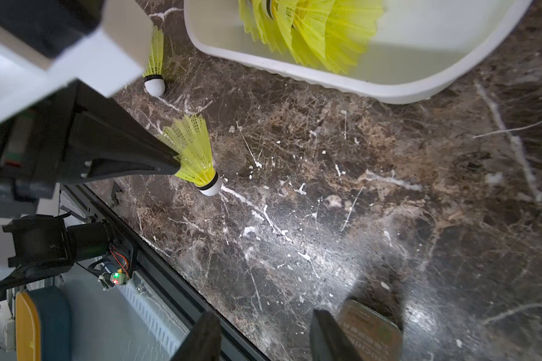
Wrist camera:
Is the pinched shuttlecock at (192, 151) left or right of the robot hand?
Left
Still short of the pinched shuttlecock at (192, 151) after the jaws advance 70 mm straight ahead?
Yep
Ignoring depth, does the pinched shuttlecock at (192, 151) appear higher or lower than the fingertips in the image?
Higher
